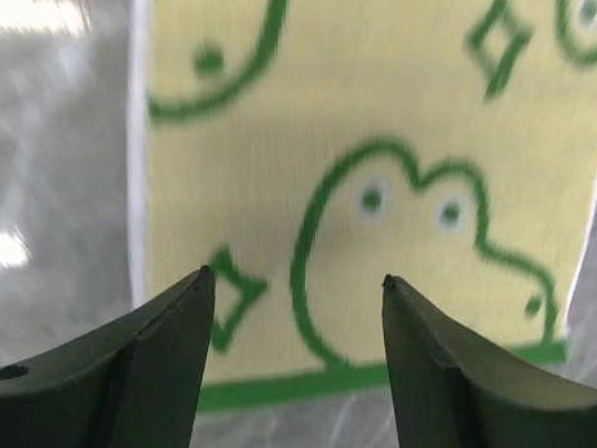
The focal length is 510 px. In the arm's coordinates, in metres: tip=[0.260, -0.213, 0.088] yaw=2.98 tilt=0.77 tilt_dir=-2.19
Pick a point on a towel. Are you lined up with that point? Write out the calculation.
Towel: at (387, 88)
Spot straight below the gripper: (236, 233)
Error right in the picture ≈ 0.068 m
Error up in the picture ≈ 0.061 m
Picture right, in the arm's axes = (cos(yaw), sin(yaw)) = (cos(2.98), sin(2.98)) = (-0.987, 0.161)
Picture up, in the arm's axes = (-sin(yaw), cos(yaw)) = (-0.161, -0.987)
Move = error right × picture right + error up × picture up = 0.068 × (-0.987, 0.161) + 0.061 × (-0.161, -0.987) = (-0.077, -0.049) m
Target = tip + move = (0.260, -0.213) + (-0.077, -0.049) = (0.183, -0.262) m
Length of the move = √((-0.077)² + (-0.049)²) = 0.091 m
Lined up (within 0.02 m)? 0.091 ≥ 0.02, so no
